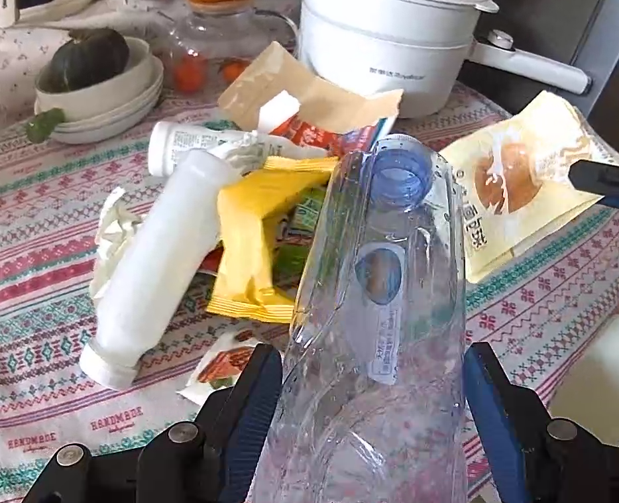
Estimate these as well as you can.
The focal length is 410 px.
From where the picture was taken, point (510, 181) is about 8.3 inches away.
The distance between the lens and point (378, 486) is 3.5 inches.
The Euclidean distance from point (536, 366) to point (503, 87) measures 21.8 inches.
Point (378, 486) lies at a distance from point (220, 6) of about 19.0 inches.
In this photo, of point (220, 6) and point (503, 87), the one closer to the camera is point (220, 6).
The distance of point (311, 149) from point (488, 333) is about 8.9 inches.
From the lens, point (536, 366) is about 11.3 inches away.
